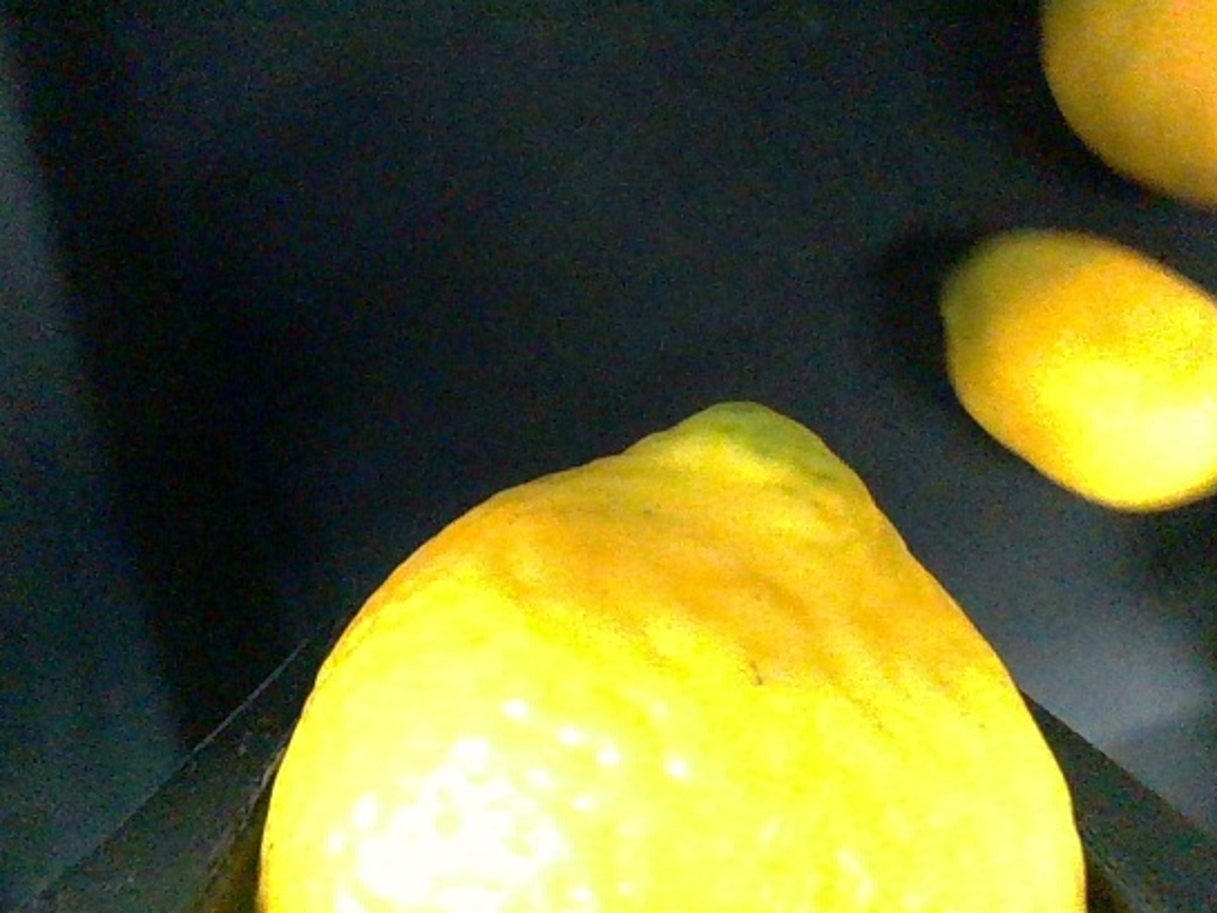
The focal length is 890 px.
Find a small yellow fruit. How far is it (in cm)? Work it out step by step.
Location: (1095, 360)
Edges: (1040, 469), (1160, 265)
Size in pixels = √((1160 − 1040)² + (469 − 265)²) = 237 px
Real size ≈ 5.6 cm
Distance from the camera = focal length × real size / size in pixels = 890 × 5.6 / 237 = 21.0 cm
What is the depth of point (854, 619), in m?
0.064
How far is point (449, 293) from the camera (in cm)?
28.9
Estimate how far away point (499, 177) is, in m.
0.288
